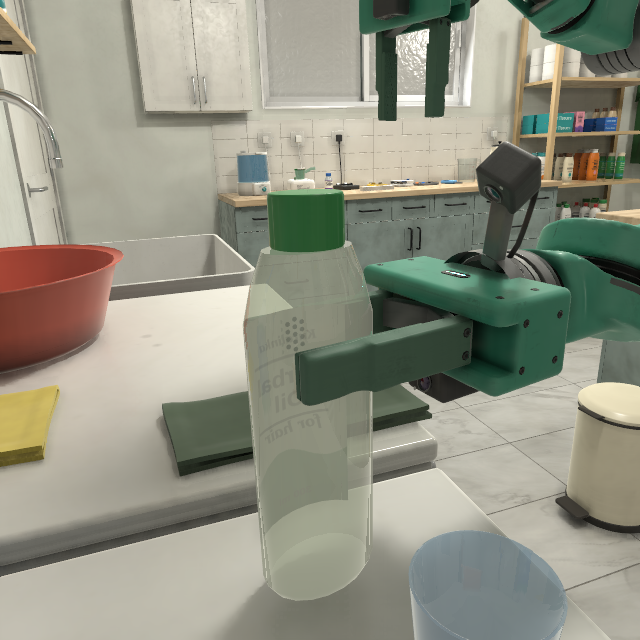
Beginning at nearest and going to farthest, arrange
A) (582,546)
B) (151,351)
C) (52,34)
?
1. (151,351)
2. (582,546)
3. (52,34)

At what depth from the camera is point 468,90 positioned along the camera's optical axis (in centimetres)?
339.8

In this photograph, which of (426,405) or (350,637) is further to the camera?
(426,405)

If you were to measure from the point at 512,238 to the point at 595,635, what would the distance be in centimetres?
317.7

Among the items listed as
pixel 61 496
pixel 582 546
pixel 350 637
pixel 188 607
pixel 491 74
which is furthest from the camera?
pixel 491 74

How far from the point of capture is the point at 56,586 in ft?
0.971

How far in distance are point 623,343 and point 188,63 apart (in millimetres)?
2371

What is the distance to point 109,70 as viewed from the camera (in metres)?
2.691

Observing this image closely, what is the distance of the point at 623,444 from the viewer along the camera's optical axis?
1.429 metres

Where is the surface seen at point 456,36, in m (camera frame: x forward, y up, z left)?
(3.336, 1.818, -0.875)

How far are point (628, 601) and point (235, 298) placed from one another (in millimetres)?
1232

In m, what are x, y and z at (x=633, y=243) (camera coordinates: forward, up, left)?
(0.319, 0.047, -0.192)

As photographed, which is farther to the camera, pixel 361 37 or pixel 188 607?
pixel 361 37

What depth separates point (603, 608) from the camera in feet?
4.154

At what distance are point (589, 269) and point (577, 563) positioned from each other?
139.8cm

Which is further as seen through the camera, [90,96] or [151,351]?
[90,96]

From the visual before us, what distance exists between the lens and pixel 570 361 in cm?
269.9

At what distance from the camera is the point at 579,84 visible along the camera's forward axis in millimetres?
3421

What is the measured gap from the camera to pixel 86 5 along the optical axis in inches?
101.62

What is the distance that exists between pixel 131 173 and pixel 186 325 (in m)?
2.424

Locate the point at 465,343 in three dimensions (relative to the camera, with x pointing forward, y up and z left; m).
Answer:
(0.254, -0.011, -0.071)

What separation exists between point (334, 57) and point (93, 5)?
134.6 cm

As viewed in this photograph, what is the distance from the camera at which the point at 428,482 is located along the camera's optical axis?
0.376m
